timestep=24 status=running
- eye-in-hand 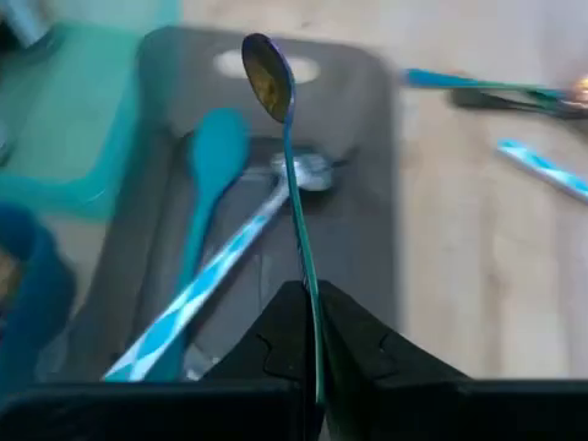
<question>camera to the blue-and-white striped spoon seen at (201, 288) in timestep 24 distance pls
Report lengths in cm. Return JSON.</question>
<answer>{"estimate_cm": 20.3}</answer>
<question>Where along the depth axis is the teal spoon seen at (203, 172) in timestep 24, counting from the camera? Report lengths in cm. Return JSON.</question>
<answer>{"estimate_cm": 25.7}</answer>
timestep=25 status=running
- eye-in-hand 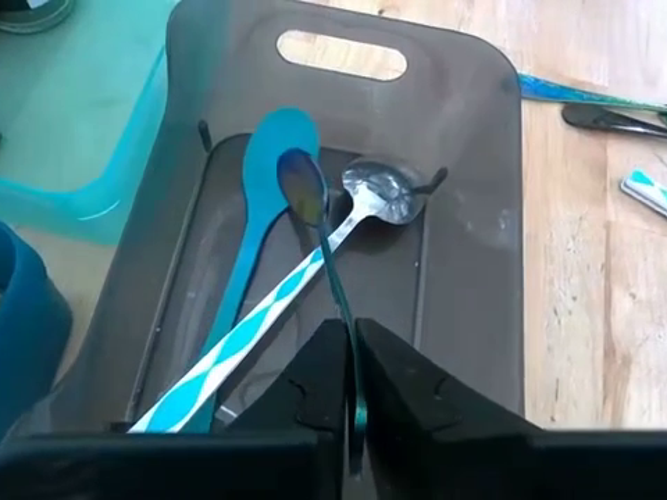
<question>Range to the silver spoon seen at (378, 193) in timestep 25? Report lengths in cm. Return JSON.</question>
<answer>{"estimate_cm": 21.6}</answer>
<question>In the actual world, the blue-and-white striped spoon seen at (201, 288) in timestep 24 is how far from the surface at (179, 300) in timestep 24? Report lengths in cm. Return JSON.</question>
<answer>{"estimate_cm": 1.3}</answer>
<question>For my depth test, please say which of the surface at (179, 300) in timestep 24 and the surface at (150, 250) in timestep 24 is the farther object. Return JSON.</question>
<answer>{"estimate": "surface at (150, 250) in timestep 24"}</answer>
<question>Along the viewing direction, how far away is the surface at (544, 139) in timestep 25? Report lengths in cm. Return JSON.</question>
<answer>{"estimate_cm": 27.5}</answer>
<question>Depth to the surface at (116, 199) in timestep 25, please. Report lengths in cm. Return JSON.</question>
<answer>{"estimate_cm": 17.5}</answer>
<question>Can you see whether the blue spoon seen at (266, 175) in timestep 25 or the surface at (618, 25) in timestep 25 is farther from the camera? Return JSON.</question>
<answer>{"estimate": "surface at (618, 25) in timestep 25"}</answer>
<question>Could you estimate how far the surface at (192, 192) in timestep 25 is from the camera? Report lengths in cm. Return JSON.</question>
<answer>{"estimate_cm": 22.7}</answer>
